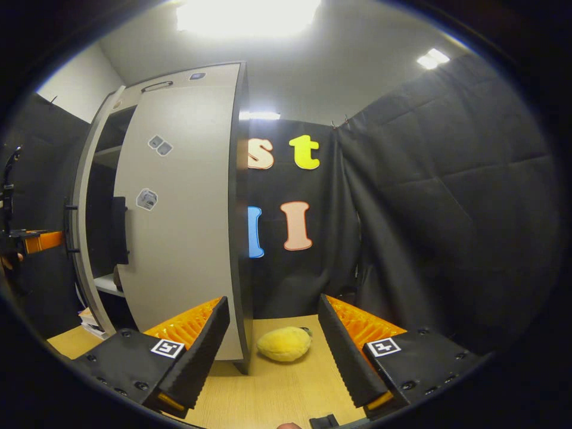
The nearer to the camera, of the spot at pixel <127, 208> and the spot at pixel <372, 245>, is the spot at pixel <127, 208>.
Between the spot at pixel <276, 224> and the spot at pixel <194, 322>, the greater distance from the camera belongs to the spot at pixel <276, 224>.
Looking at the spot at pixel <333, 220> and the spot at pixel <388, 231>, the camera sits closer to the spot at pixel <388, 231>.
